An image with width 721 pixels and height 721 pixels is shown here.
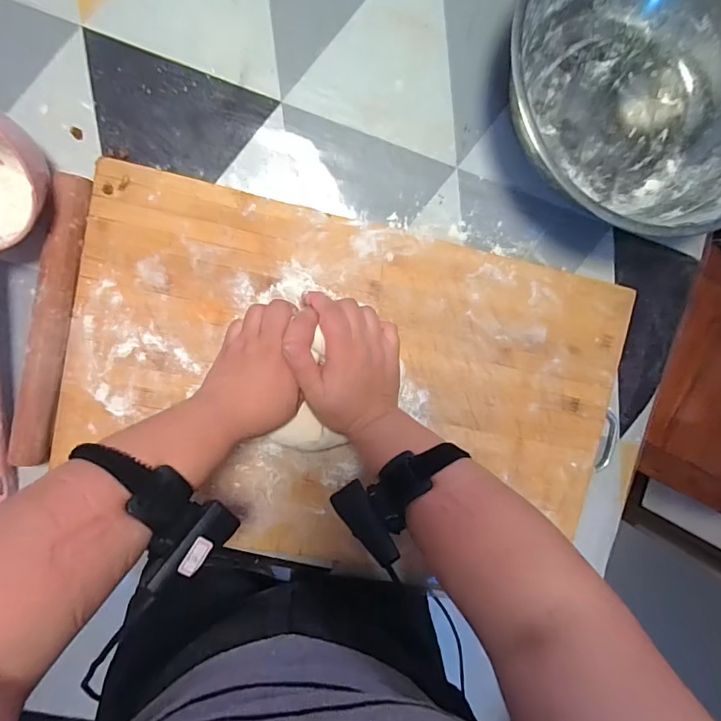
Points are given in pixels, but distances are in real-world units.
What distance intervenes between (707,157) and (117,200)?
1.997ft

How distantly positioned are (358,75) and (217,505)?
0.419 meters

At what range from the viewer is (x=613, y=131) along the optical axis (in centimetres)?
48.9

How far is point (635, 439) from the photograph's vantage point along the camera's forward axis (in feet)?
1.764

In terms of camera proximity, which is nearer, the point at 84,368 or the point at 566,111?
the point at 84,368

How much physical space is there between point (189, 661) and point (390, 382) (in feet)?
0.918

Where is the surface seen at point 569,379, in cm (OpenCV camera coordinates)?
(23.0, 2.1, 49.2)

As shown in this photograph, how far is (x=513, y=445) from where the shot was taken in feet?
1.613

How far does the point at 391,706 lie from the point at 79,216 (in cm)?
44.5

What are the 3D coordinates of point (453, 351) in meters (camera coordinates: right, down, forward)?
(0.097, -0.009, 0.466)

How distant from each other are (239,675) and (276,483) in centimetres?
17.3

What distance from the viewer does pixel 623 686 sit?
0.212 metres

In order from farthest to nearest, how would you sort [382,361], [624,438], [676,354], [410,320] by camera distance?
[676,354], [624,438], [410,320], [382,361]

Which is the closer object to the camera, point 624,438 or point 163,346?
point 163,346

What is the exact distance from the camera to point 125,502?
267 millimetres

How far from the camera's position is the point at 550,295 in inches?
18.58

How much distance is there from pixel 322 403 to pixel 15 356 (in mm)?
310

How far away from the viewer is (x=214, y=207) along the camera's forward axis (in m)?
0.420

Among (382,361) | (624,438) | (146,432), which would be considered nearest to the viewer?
(146,432)

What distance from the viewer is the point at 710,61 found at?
0.478 m

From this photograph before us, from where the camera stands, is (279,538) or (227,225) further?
(279,538)

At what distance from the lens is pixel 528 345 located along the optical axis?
0.477 metres

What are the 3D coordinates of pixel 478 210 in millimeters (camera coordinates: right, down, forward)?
(126, -159, 474)
